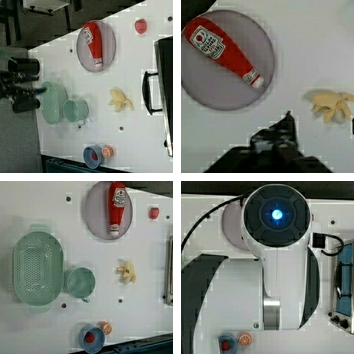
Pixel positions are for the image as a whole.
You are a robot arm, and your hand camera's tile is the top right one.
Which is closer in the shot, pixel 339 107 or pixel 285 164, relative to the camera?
pixel 285 164

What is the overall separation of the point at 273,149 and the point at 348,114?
0.49m

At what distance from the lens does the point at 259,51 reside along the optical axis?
563 millimetres

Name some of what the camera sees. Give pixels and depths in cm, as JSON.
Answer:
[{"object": "peeled yellow banana", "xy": [332, 104], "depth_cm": 54.5}]

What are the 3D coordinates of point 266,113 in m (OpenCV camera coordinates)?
(-0.003, 0.070, 0.576)

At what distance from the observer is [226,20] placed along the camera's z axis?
0.56 meters

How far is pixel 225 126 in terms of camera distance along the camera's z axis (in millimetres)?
573

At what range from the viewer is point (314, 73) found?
1.875 ft

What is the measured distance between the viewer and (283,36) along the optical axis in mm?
579

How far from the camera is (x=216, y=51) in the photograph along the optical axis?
506mm

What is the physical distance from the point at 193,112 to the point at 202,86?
0.237 feet

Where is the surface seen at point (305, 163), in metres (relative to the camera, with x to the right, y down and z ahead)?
(0.014, 0.029, 0.085)

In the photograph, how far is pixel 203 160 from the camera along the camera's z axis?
572 mm

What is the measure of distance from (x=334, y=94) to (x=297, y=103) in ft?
0.31

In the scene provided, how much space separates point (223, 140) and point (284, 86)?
20.6cm

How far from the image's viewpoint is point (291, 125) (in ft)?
0.44
